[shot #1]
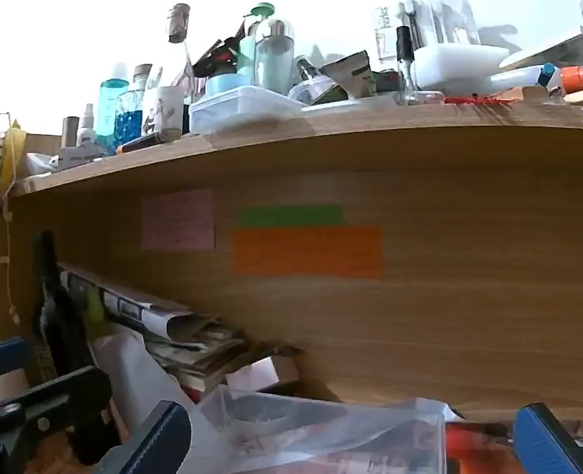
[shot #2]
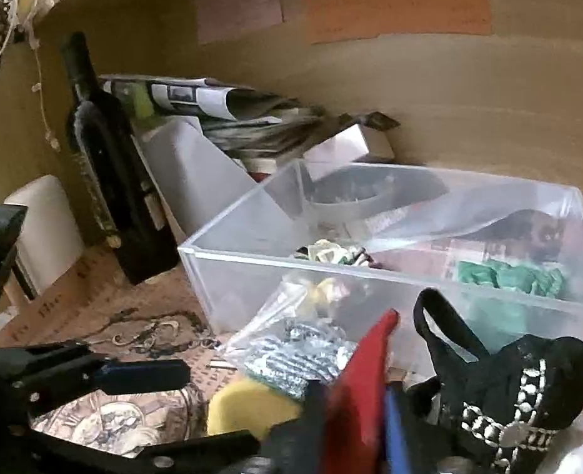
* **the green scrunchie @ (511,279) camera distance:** 22.8 cm.
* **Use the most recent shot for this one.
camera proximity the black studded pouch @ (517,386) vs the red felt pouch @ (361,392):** The black studded pouch.
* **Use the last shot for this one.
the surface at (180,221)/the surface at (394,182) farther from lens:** The surface at (180,221).
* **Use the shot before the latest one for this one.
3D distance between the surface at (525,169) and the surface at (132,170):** 40.3 cm.
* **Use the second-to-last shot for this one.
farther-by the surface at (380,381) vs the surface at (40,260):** 6.6 cm.
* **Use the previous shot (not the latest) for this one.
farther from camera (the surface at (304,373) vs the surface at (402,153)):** The surface at (304,373).
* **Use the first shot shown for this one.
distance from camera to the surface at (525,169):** 36.7 cm.
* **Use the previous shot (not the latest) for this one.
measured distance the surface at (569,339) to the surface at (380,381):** 24.6 cm.
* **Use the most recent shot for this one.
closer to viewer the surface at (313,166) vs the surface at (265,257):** The surface at (265,257).
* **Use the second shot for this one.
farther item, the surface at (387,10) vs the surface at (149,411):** The surface at (387,10).
